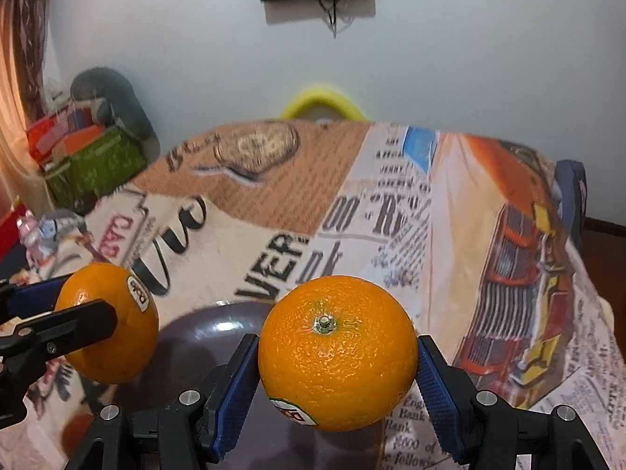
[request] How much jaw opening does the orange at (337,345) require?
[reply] about 5.7 cm
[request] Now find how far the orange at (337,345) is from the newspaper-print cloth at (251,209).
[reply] about 28.2 cm
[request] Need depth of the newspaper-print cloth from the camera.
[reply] about 33.4 cm
